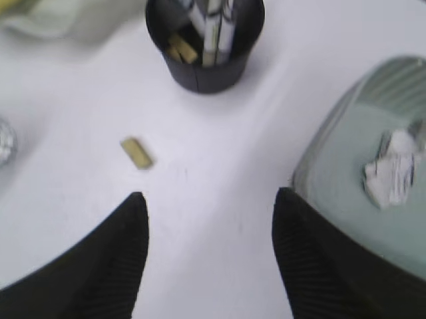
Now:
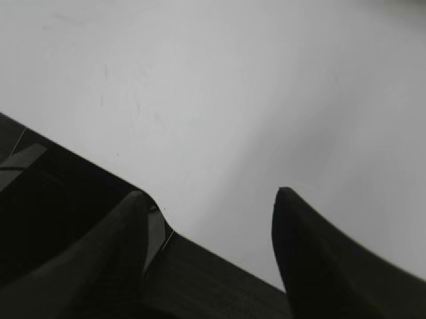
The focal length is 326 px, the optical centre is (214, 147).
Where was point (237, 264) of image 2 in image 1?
out of view
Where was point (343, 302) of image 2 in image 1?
on the gripper
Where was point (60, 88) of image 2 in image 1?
out of view
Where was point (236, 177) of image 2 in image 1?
out of view
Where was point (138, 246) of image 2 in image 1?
on the gripper
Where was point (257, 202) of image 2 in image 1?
out of view
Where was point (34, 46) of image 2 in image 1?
out of view
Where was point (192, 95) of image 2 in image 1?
out of view
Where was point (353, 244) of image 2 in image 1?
on the gripper
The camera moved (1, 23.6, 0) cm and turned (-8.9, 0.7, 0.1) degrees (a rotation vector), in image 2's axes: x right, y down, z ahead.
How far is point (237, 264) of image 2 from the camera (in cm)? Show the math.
In image 1: out of view, so can't triangulate
Estimated depth ≈ 36.6 cm
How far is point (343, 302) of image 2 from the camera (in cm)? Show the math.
In image 1: it moves with the camera, so can't triangulate
Estimated depth ≈ 6.5 cm
